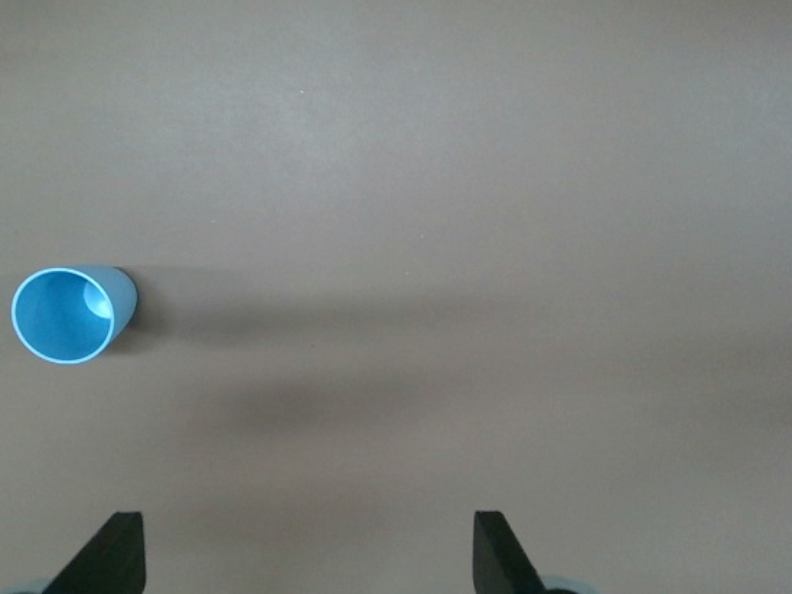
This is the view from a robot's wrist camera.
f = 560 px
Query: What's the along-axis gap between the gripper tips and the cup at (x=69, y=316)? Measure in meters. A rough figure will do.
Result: about 0.34 metres
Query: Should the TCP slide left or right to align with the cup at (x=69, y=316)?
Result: left
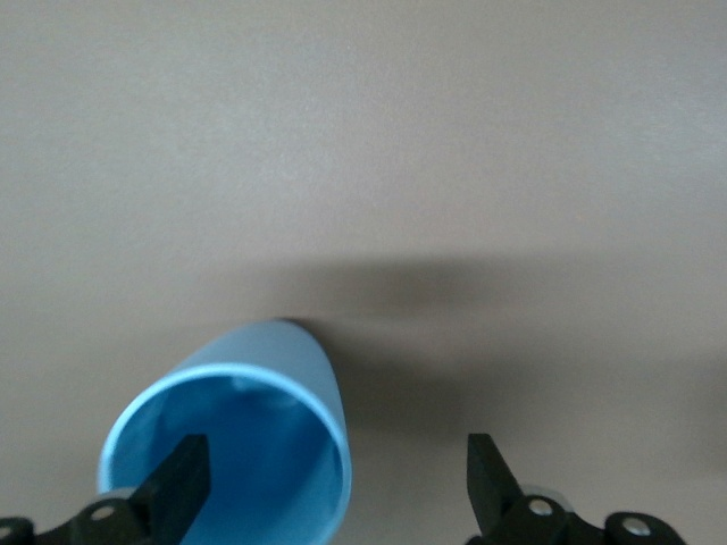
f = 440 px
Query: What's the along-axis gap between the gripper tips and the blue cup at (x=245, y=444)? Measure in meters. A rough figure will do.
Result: about 0.04 metres
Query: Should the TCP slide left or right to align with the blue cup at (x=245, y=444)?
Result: left
